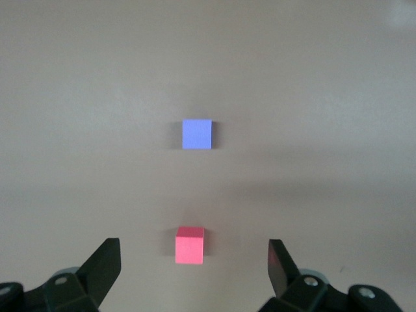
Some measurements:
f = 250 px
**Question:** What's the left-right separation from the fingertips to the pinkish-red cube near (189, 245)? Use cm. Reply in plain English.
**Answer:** Measured sideways from the fingers, the position of the pinkish-red cube near (189, 245) is 3.6 cm left.

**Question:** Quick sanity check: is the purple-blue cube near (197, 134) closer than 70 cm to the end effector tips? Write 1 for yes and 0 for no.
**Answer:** 1

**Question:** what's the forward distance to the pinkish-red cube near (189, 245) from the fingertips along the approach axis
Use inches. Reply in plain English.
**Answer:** Measured along the approach axis, the fingertips are short of the pinkish-red cube near (189, 245) by 15.0 in.

